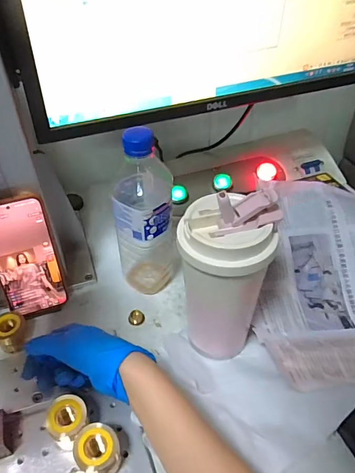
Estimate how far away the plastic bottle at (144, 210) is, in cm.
45.5
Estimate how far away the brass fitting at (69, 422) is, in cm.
36.9
